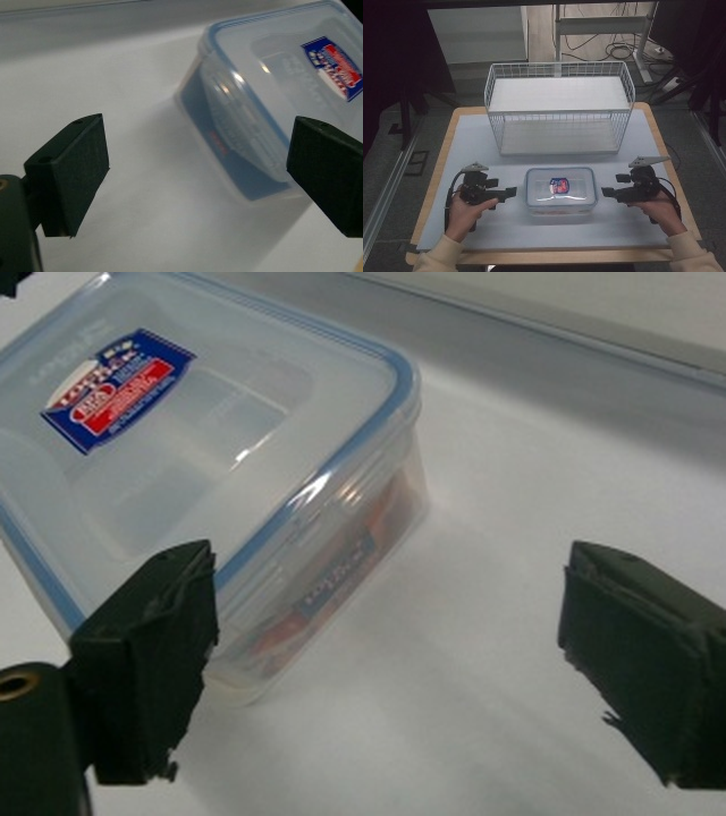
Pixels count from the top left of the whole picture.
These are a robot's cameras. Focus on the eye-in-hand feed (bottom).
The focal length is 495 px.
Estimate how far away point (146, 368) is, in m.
0.178
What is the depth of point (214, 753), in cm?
17.6
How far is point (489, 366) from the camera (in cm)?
23.0
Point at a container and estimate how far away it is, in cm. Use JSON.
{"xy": [196, 465], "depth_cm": 14.6}
